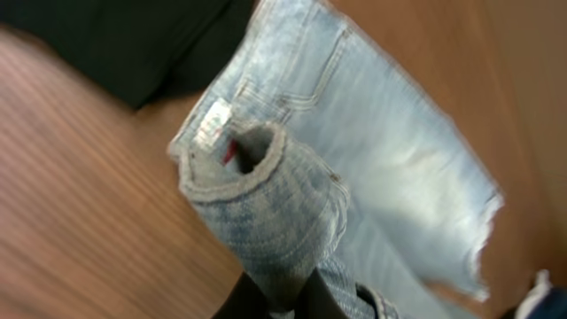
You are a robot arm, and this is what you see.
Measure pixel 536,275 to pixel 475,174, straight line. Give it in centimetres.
Looks like 37.8 centimetres.

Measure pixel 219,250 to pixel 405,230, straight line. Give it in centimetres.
Looks like 25.4 centimetres.

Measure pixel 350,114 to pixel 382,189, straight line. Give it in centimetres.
Looks like 10.6 centimetres.

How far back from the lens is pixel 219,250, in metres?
0.259 metres or so.

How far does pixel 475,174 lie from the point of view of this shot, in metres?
Roughly 0.463 metres from the viewpoint.

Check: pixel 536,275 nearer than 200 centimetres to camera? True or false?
True.

